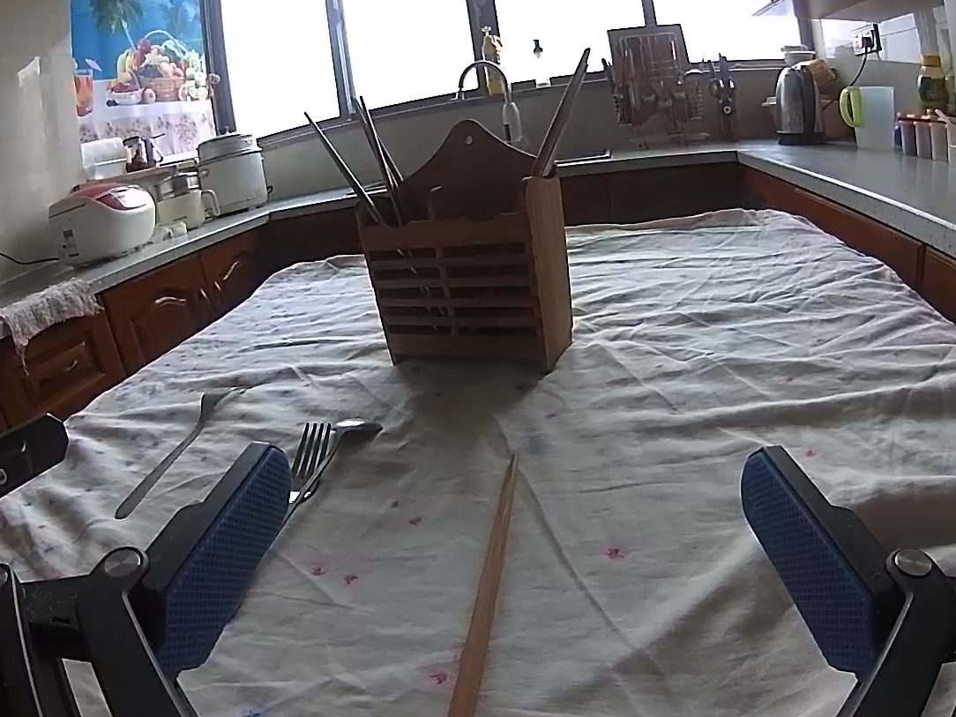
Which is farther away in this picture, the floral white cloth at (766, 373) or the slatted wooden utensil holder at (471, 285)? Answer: slatted wooden utensil holder
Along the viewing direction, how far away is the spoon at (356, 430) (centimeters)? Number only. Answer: 33.0
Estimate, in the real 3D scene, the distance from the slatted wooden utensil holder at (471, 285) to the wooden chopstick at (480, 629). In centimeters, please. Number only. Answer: 25.5
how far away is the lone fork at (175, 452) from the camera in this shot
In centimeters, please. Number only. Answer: 32.6
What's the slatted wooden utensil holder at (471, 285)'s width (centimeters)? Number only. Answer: 15.7
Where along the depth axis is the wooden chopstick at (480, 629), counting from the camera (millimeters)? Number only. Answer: 178
